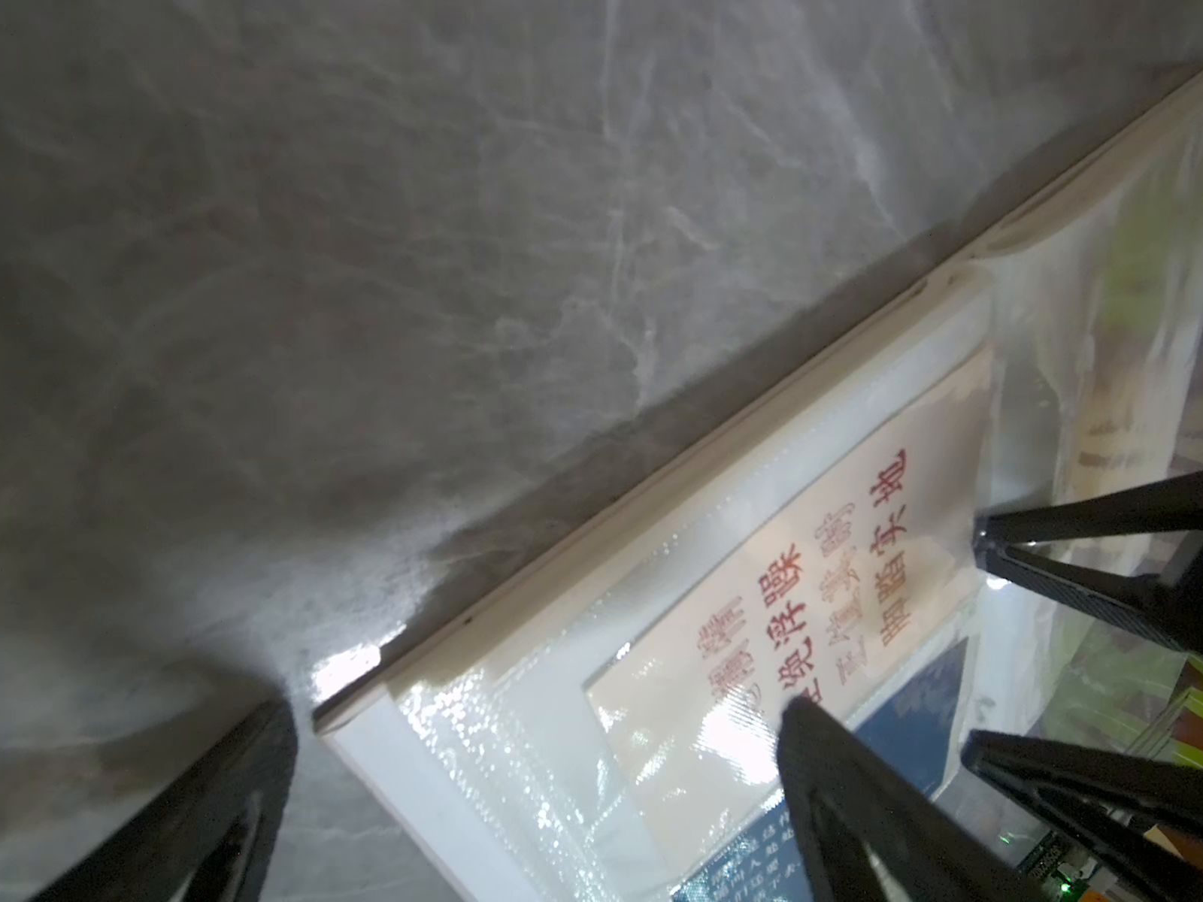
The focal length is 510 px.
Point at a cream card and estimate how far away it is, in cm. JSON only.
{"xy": [812, 612], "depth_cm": 15.8}
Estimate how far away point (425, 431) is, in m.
0.093
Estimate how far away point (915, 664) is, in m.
0.199
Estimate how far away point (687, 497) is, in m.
0.124
